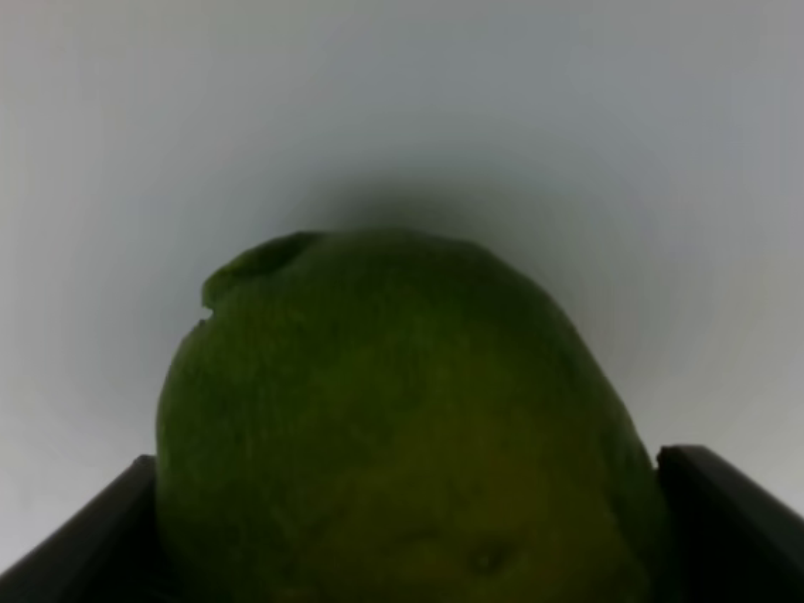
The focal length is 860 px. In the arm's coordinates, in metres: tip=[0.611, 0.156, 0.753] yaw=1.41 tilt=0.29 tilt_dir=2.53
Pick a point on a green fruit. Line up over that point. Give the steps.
Green fruit: at (405, 419)
Where the gripper would land: (428, 476)
Gap right in the image ≈ -0.007 m
Gap up in the image ≈ 0.020 m
Image right, in the arm's axes = (cos(yaw), sin(yaw)) = (cos(1.41), sin(1.41)) = (0.160, 0.987)
Image up, in the arm's axes = (-sin(yaw), cos(yaw)) = (-0.987, 0.160)
Move = gap right · image right + gap up · image up = -0.007 · (0.160, 0.987) + 0.020 · (-0.987, 0.160) = (-0.021, -0.004) m
Target = tip + move = (0.611, 0.156) + (-0.021, -0.004) = (0.590, 0.152) m
Length of the move = √((-0.021)² + (-0.004)²) = 0.021 m
Already lined up (within 0.02 m)? 0.021 ≥ 0.02, so no
